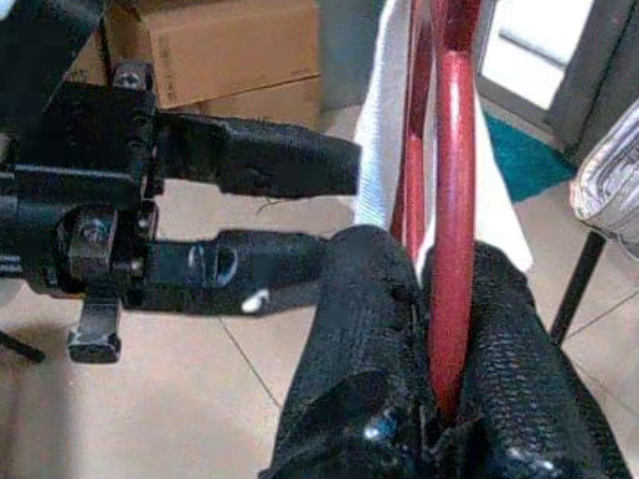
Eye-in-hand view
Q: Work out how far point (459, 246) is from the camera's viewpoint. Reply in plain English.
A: It's roughly 6.3 cm from the lens.
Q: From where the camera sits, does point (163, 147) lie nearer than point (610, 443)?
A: No
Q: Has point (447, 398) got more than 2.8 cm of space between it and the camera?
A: Yes
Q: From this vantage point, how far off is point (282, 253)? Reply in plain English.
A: The camera is 16.4 cm from point (282, 253).
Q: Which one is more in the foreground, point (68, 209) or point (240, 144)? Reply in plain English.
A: Point (68, 209), I think.
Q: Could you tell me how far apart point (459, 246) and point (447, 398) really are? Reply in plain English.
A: ~1.7 cm
